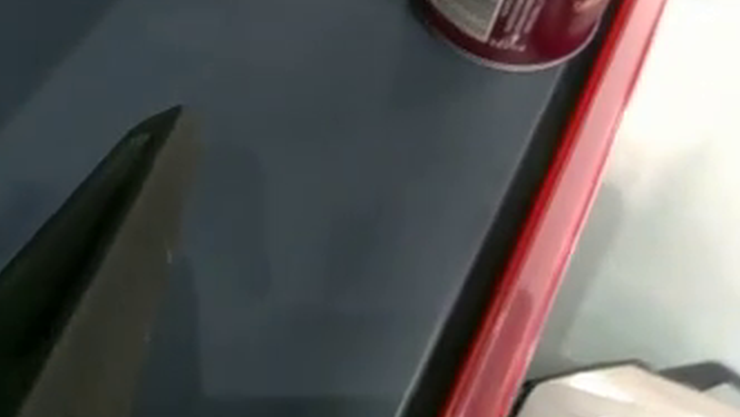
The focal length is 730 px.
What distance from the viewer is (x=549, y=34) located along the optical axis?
217 mm

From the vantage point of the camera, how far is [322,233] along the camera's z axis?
0.20 metres

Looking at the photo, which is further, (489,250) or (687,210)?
(687,210)

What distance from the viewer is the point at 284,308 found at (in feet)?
0.64

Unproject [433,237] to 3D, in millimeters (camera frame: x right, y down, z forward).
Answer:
(18, 8, 204)

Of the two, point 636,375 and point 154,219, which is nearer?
point 154,219

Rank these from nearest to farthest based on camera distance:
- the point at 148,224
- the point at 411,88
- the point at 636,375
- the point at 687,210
the point at 148,224, the point at 411,88, the point at 636,375, the point at 687,210

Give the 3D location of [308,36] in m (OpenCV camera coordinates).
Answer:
(-0.019, -0.054, 0.229)

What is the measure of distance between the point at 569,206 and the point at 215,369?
4.57 inches

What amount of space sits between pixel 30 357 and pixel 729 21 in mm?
1561

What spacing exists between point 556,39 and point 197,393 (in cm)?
14.3

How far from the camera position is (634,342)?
0.97m

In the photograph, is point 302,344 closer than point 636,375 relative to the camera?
Yes

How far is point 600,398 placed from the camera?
2.765 ft

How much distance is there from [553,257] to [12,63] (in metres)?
0.17

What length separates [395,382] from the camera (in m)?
0.19

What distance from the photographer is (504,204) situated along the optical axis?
0.691 ft

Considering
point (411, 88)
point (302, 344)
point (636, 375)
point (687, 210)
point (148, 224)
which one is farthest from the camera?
point (687, 210)

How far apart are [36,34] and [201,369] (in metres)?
0.12

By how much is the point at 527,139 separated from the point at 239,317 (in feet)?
0.32

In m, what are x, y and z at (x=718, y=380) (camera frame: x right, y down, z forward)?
(0.444, 0.219, 0.907)

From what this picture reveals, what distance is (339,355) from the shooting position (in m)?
0.19

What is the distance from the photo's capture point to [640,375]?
0.86 m
